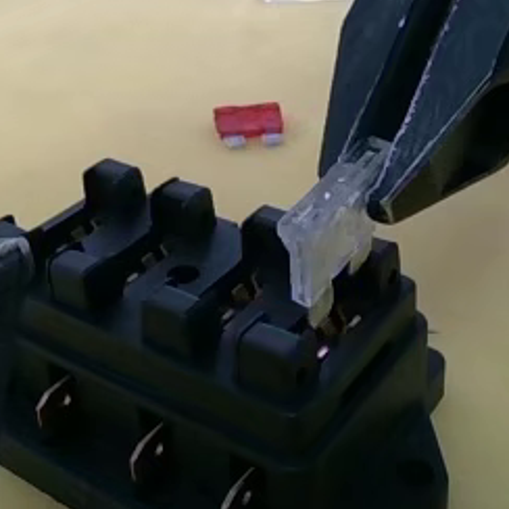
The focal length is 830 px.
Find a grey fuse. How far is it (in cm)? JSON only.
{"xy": [328, 230], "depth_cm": 9.6}
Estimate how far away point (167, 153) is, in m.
0.227
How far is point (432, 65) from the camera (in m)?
0.093
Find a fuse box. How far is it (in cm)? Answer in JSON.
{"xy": [220, 399], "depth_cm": 10.6}
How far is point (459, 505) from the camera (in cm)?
12.0
